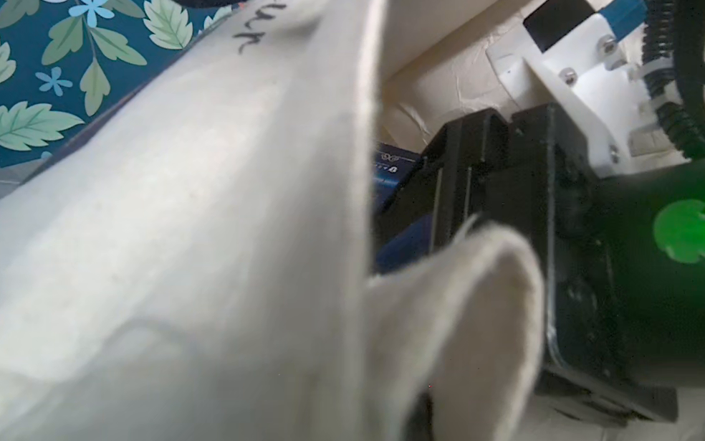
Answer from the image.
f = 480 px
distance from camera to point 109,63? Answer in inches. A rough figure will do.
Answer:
It's roughly 22 inches from the lens.
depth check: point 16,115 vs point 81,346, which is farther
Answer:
I think point 16,115.
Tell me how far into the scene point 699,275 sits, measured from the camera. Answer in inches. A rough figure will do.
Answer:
About 4 inches from the camera.
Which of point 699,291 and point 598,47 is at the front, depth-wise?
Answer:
Point 699,291 is closer to the camera.
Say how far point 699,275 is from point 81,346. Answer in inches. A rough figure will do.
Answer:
About 4 inches.
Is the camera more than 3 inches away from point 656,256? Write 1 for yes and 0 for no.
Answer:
1
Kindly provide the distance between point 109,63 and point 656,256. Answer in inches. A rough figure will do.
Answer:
I'd say 23 inches.
